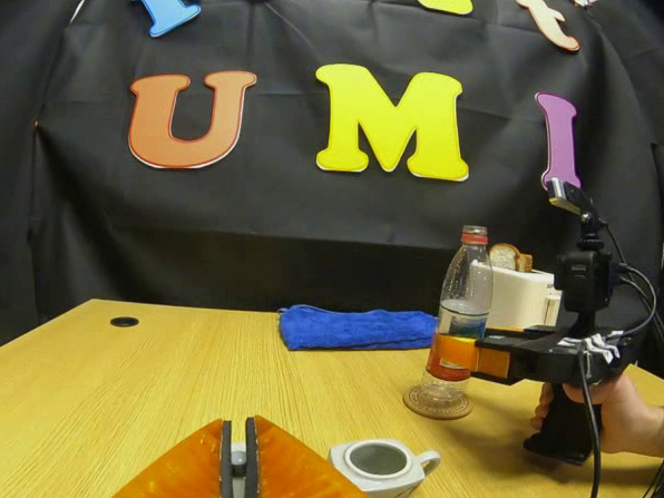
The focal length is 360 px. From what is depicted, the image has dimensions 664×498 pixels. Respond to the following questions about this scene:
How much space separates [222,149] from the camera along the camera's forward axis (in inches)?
28.44

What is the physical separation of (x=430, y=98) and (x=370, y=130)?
0.189 metres

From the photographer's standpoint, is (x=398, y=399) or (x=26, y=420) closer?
(x=26, y=420)

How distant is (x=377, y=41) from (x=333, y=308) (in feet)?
2.427

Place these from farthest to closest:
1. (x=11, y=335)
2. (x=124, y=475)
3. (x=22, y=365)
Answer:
(x=11, y=335) → (x=22, y=365) → (x=124, y=475)

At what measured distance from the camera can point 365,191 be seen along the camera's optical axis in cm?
74.6

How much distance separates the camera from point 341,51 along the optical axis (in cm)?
74.7

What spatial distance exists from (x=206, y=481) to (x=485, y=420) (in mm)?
373

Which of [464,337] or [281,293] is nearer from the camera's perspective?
[464,337]

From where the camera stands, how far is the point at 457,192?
758 millimetres

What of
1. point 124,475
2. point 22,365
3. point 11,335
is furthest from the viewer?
point 11,335

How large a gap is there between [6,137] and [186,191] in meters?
0.488

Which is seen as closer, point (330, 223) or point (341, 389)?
point (341, 389)

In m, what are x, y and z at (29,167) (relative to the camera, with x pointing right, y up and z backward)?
(-0.709, 0.254, -0.613)

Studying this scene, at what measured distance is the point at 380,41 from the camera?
0.752 meters

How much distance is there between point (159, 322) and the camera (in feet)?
1.883

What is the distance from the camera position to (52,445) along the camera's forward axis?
18.5 centimetres

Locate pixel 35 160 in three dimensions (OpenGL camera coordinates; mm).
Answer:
(-702, 276, -625)

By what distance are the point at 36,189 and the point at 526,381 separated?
43.44 inches

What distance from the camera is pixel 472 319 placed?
1.144ft

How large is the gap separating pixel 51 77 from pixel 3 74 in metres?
0.161

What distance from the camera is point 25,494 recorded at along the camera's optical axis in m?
0.116

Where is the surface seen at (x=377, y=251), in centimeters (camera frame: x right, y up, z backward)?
(9.6, -0.4, -74.5)
